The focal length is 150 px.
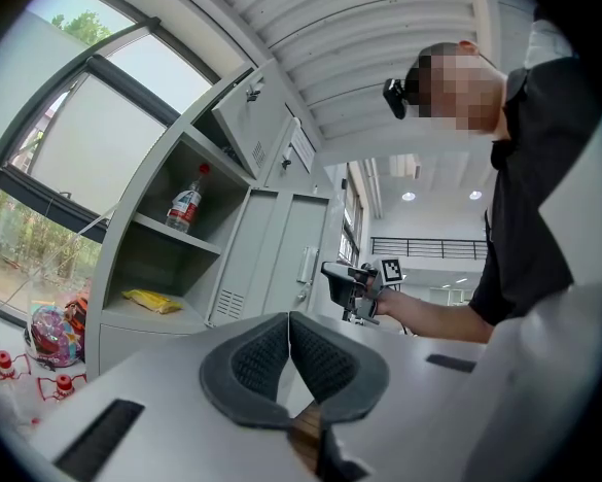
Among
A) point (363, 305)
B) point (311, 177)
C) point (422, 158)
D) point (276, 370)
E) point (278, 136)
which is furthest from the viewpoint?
point (422, 158)

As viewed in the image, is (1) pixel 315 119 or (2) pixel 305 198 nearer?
(2) pixel 305 198

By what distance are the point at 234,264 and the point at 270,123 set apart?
511 mm

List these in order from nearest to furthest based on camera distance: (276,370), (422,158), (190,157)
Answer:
(276,370)
(190,157)
(422,158)

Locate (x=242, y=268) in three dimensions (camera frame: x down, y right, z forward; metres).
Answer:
(0.075, -0.160, 0.402)

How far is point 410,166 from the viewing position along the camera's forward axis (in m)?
4.20

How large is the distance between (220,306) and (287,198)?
0.36 metres

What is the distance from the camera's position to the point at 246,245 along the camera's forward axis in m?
0.42

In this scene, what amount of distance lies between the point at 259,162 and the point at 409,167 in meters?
5.65

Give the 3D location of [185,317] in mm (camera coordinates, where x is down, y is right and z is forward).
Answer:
(209, -308, 330)

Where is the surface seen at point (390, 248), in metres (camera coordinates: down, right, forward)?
(0.309, 3.619, 5.845)

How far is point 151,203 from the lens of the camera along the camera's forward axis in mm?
446

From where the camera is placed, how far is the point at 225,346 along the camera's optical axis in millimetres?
61

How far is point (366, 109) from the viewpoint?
136.7 centimetres

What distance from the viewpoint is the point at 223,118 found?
27.4cm

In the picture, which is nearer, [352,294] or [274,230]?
[352,294]

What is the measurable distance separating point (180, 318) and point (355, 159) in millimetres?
2166

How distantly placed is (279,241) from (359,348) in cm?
35.0

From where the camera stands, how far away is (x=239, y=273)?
0.40m

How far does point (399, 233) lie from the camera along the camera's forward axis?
575.9 cm

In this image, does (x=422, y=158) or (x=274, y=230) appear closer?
(x=274, y=230)

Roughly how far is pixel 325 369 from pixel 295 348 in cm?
3.2

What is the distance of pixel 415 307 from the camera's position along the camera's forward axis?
11.73 inches
